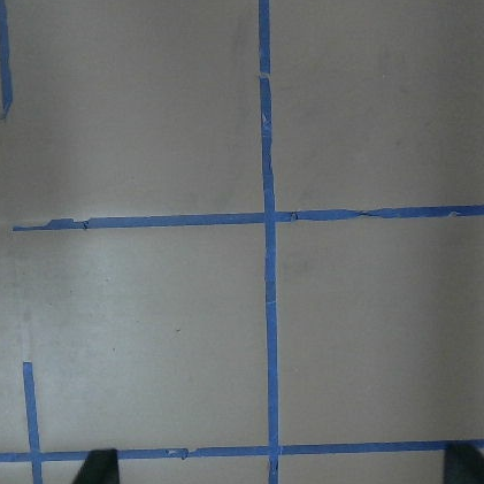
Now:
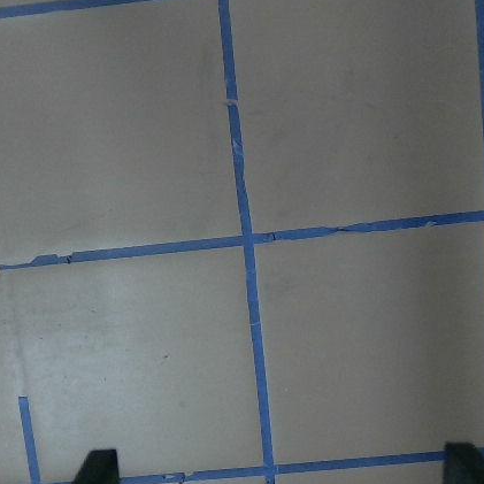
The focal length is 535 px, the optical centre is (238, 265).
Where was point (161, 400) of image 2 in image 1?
[169, 374]
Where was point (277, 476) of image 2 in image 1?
[281, 457]
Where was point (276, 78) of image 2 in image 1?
[311, 55]
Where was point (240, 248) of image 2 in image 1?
[262, 226]
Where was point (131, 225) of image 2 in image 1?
[152, 194]
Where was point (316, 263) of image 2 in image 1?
[337, 246]
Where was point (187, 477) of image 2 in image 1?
[190, 453]
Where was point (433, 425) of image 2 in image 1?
[440, 415]
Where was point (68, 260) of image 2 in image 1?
[84, 226]
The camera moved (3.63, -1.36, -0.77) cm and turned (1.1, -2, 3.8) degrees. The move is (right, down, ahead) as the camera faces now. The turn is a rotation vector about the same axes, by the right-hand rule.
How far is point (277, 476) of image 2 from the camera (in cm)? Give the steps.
Same point in image 1: (281, 457)
Lens distortion: small
Corrected for the turn = (281, 457) rotated by (-1.1, 2, -3.8) degrees = (313, 465)
Parallax in x = 313 - 277 = 36 px
Pixels from centre = 313 - 238 = 75 px
Depth = (focal length * move right - pixels from centre * move ahead) / parallax = (535 * 3.63 - 75 * (-0.77)) / 36 = (1942.05 - (-57.75)) / 36 = 1999.8 / 36 = 55.5 cm
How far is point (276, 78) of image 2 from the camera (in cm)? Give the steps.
Same point in image 1: (311, 55)
Lens distortion: small
Corrected for the turn = (311, 55) rotated by (-1.1, 2, -3.8) degrees = (316, 61)
Parallax in x = 316 - 276 = 40 px
Pixels from centre = 316 - 238 = 78 px
Depth = (focal length * move right - pixels from centre * move ahead) / parallax = (535 * 3.63 - 78 * (-0.77)) / 40 = (1942.05 - (-60.06)) / 40 = 2002.11 / 40 = 50.1 cm
